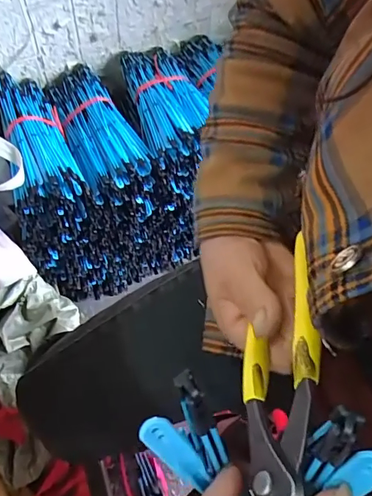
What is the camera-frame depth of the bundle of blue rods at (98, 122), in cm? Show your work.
Opposite edges: (81, 63), (146, 189)
True span parallel to the image plane ≈ 25.6 cm
Apparent span = √((146 - 81)² + (189 - 63)²) = 142 px
Focal length ≈ 450 px
Distance from the camera = focal length × true span / apparent span = 450 × 25.6 / 142 = 81.1 cm
